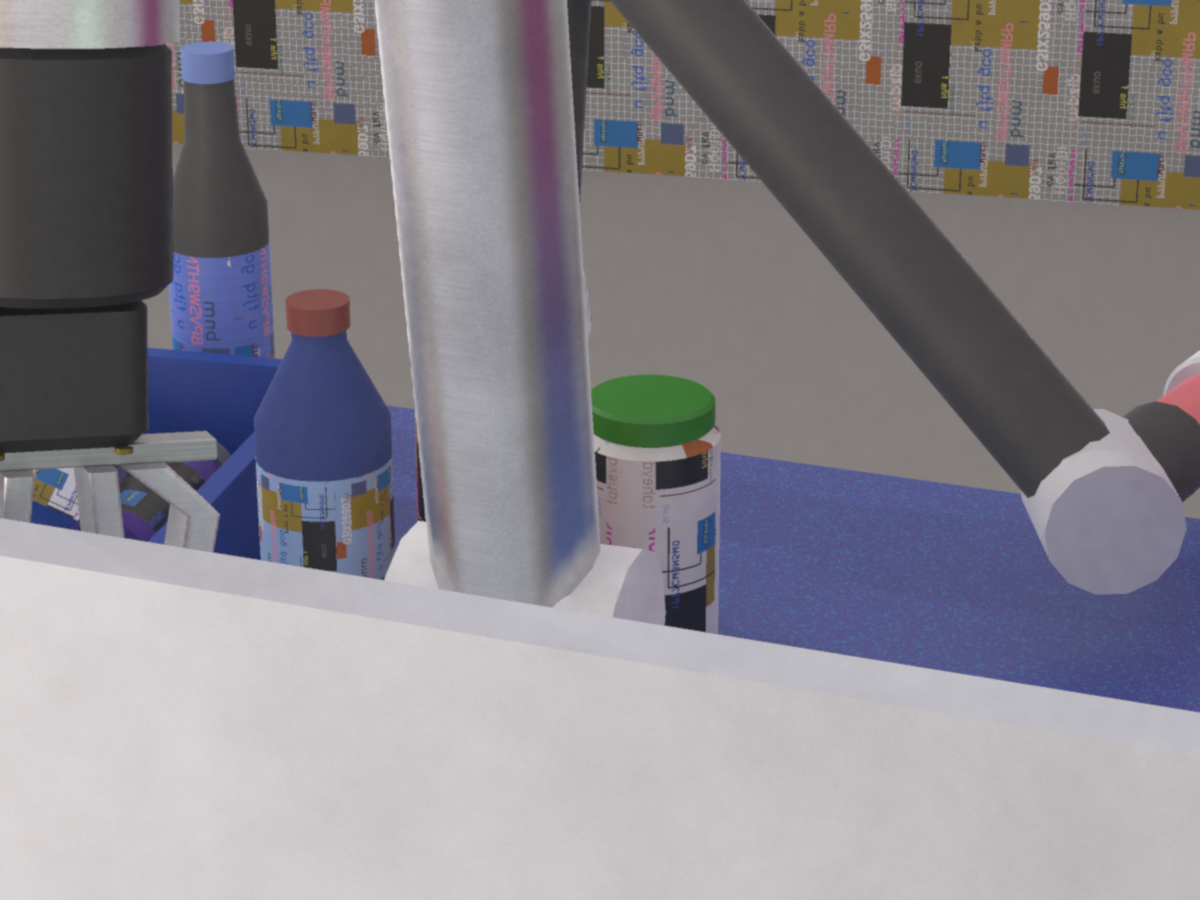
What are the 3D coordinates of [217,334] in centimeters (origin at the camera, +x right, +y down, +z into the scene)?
(-22.3, -6.7, 166.1)

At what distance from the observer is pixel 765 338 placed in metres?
4.141

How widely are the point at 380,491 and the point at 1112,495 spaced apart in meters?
0.351

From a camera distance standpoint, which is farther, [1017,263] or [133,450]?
[1017,263]

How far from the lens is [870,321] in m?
4.208

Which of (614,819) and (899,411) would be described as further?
(899,411)

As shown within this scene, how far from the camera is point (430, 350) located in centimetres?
108.3

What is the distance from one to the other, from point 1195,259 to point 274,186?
1540mm

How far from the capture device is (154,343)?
4.128m

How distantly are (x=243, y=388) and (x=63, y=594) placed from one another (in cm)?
90.6

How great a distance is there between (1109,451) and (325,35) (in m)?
3.707

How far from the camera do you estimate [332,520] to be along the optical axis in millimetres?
1340

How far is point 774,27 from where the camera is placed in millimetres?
4760

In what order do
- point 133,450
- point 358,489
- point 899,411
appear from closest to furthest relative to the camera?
point 133,450 < point 358,489 < point 899,411

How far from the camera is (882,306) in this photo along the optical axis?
1425 millimetres

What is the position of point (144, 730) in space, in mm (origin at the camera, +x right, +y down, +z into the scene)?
(-113, 70, 707)

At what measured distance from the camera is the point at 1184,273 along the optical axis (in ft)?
14.464
